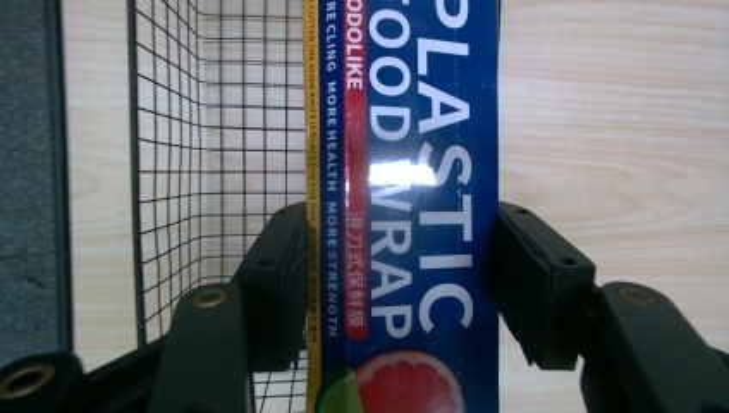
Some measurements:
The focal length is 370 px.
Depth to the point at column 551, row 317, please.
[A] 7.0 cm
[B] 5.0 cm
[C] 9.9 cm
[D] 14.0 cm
[A] 7.0 cm
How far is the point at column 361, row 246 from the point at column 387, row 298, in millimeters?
12 mm
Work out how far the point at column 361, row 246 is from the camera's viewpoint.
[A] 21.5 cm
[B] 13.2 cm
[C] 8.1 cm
[C] 8.1 cm
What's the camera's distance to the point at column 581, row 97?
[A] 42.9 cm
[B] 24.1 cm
[B] 24.1 cm
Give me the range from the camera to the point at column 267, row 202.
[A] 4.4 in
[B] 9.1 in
[B] 9.1 in
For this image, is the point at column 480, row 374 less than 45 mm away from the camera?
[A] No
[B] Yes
[A] No
